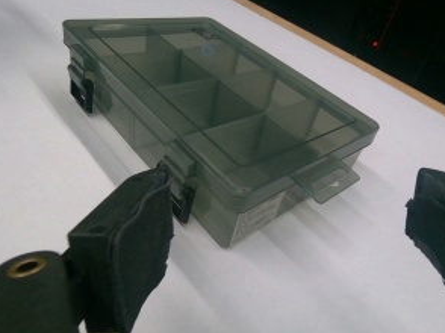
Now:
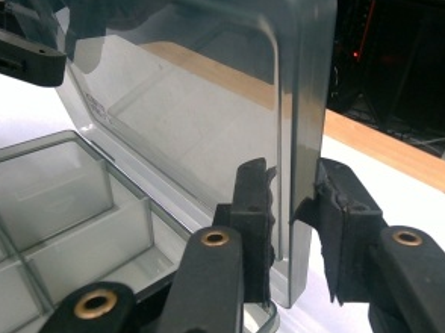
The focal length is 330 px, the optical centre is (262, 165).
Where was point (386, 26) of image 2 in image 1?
[410, 20]
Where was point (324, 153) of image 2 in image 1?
[373, 86]
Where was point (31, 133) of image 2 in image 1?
hidden
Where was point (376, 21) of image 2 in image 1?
[401, 14]
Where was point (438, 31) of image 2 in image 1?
out of view
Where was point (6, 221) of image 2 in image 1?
[181, 66]
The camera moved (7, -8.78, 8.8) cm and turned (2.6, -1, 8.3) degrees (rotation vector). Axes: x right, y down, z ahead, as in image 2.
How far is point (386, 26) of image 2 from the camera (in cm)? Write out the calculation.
Same point in image 1: (410, 20)
Lens distortion: small
Without the rotation = (410, 20) rotated by (-2.6, 1, -8.3) degrees = (393, 17)
Parallax in y = 17 - 26 = -9 px, too small to triangulate
Depth ≈ 166.8 cm
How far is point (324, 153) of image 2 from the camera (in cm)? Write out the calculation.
Same point in image 1: (373, 86)
Lens distortion: small
Without the rotation = (373, 86) rotated by (-2.6, 1, -8.3) degrees = (367, 86)
Parallax in y = 86 - 153 = -67 px
Pixels from centre = 86 - 165 = -79 px
Depth = (focal length × move down - pixels from centre × move ahead) / parallax = (330 × (-8.78) - (-79) × 8.8) / (-67) = (-2897.4 - (-695.2)) / (-67) = -2202.2 / (-67) = 32.9 cm
